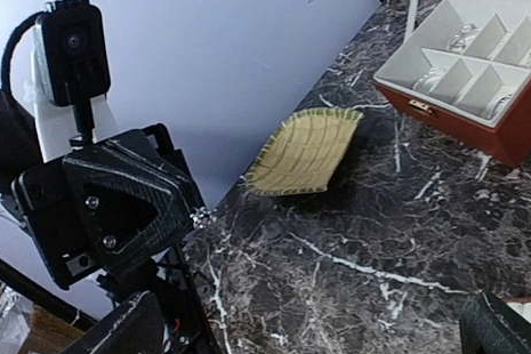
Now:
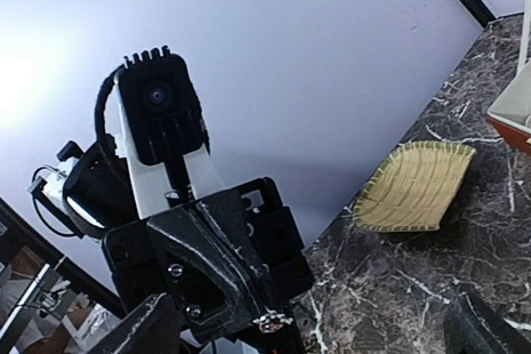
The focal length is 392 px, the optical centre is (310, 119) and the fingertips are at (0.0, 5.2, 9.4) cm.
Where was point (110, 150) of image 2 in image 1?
[12, 100]
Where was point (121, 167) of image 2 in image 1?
[23, 116]
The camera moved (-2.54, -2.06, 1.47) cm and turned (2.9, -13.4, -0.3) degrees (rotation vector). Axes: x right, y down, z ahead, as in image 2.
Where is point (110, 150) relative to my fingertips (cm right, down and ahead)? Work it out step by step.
Match in image 1: (12, 100)
Lens distortion: too large to triangulate
Estimated depth ≈ 22.5 cm
Right of the camera ≈ -12.6 cm
Down from the camera ≈ 1.9 cm
From the fingertips = (right, down, depth) − fingertips = (-12.6, 1.9, 22.5) − (0.0, 5.2, 9.4) = (-12.6, -3.3, 13.1) cm
Between the fingers? no
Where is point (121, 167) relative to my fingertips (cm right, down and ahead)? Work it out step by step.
Match in image 1: (23, 116)
Lens distortion: too large to triangulate
Estimated depth ≈ 23.3 cm
Right of the camera ≈ -12.2 cm
Down from the camera ≈ 3.1 cm
From the fingertips = (right, down, depth) − fingertips = (-12.2, 3.1, 23.3) − (0.0, 5.2, 9.4) = (-12.2, -2.1, 13.9) cm
Between the fingers? no
